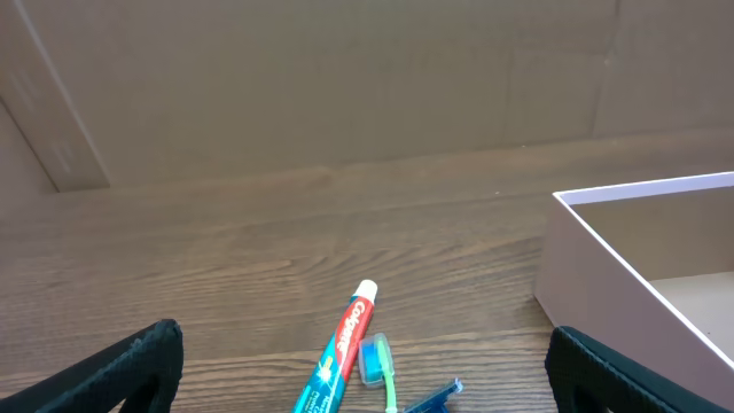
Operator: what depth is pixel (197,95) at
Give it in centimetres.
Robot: Around 54.7 centimetres.
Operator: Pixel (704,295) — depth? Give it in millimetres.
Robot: Pixel (704,295) sits about 303 millimetres away.
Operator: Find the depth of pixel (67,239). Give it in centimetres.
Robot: Pixel (67,239) sits about 48.9 centimetres away.
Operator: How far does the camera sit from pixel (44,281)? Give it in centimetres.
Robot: Maybe 41.2 centimetres.
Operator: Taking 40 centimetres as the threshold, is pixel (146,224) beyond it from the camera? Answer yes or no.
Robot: Yes.
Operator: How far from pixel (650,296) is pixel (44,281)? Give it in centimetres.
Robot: I'd say 55.7 centimetres.
